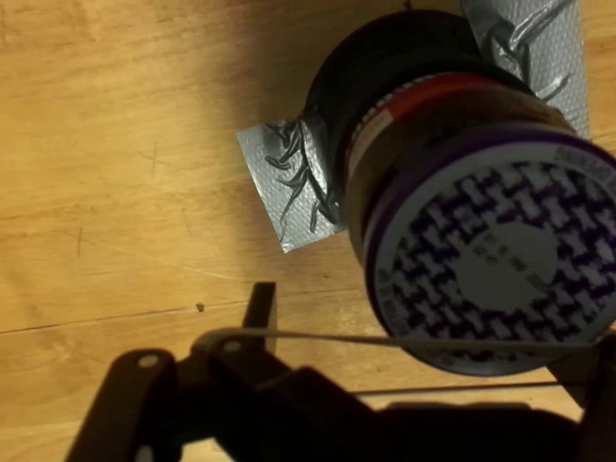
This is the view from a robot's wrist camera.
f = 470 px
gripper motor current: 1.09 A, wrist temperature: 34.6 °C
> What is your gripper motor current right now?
My gripper motor current is 1.09 A.
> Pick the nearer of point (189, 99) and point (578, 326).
Point (578, 326)
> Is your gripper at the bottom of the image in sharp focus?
No, the gripper looks blurry and dark.
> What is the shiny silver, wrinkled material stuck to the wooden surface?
Duct tape
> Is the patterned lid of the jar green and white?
No, the patterned lid is purple and white.
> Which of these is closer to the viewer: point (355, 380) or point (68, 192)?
Point (68, 192)
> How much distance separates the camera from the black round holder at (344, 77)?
Approximately 20.0 centimeters
